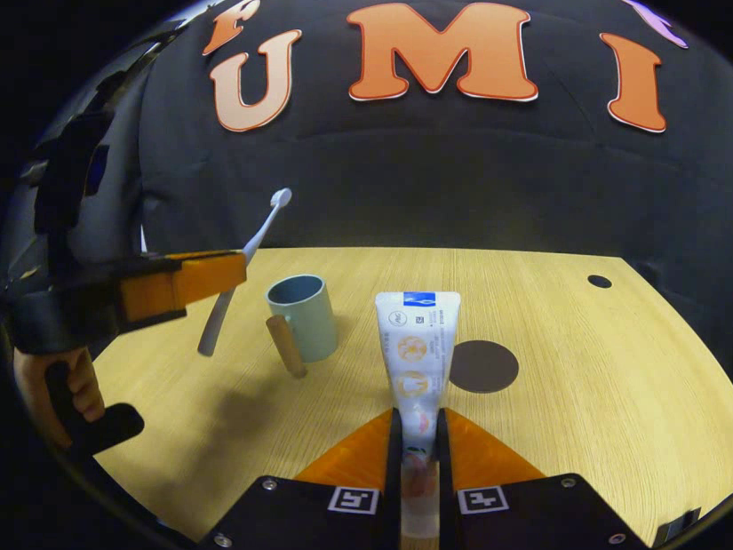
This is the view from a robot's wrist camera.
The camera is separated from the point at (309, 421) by 23.9 cm.
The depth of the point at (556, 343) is 28.3 cm.
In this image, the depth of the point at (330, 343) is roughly 32.3 cm.
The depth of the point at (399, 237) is 63.6 cm.
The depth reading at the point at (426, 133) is 47.2 cm.
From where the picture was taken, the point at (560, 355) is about 26.3 cm away.
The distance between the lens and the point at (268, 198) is 68.1 cm.
